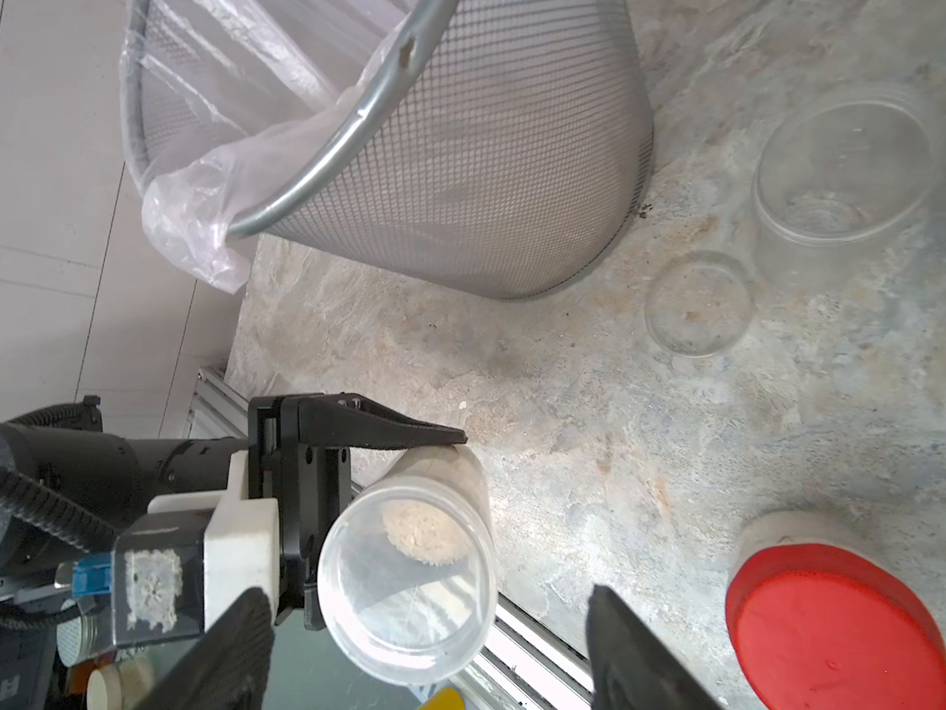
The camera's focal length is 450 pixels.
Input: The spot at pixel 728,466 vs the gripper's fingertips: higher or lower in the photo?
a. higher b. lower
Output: a
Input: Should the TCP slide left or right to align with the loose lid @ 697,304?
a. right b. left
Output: a
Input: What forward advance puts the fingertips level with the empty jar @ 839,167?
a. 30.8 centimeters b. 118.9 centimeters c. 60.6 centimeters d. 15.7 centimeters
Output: d
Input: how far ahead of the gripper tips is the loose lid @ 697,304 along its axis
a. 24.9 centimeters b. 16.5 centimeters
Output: a
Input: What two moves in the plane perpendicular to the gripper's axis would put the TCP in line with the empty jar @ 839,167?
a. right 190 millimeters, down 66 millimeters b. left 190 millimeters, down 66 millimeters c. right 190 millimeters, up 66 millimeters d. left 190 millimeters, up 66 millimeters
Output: c
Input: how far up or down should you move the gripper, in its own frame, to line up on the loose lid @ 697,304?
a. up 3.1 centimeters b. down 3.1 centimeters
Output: b
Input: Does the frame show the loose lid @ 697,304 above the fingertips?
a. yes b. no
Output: a
